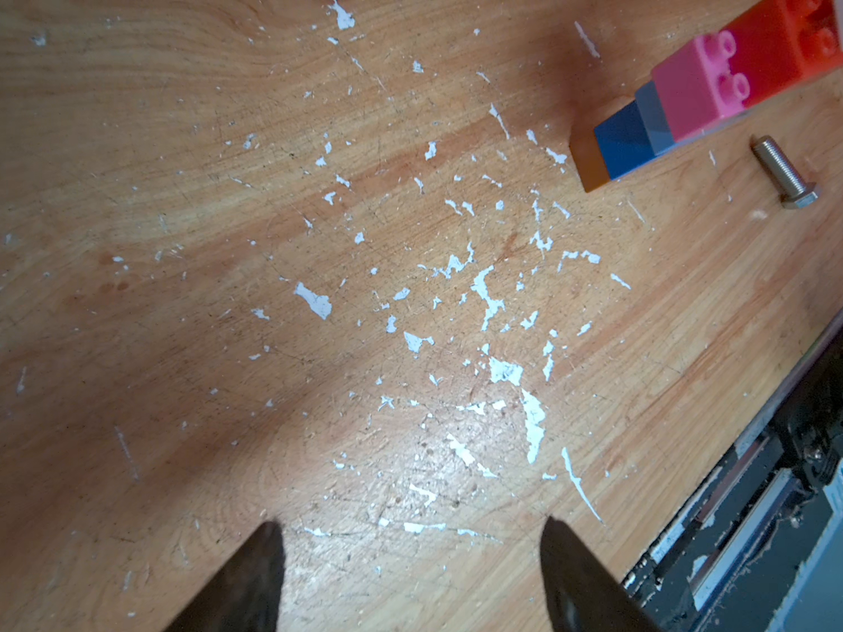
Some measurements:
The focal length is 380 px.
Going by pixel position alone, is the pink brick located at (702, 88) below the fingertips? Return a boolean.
False.

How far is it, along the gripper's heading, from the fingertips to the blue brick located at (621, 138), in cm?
That'd be 17.4 centimetres.

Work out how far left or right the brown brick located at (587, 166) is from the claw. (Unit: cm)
Estimate: 11.6 centimetres to the right.

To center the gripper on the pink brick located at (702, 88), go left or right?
Right!

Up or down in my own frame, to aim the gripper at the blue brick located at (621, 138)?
For pointing at the blue brick located at (621, 138), the required vertical shift in the gripper frame is up.

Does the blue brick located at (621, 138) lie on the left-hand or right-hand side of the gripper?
right

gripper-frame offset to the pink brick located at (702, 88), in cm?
Go 11.9 centimetres to the right, 9.9 centimetres up and 11.4 centimetres forward.

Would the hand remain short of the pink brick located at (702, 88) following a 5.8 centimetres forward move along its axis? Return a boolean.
True

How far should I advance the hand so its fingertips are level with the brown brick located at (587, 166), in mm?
I'd say 197 millimetres.

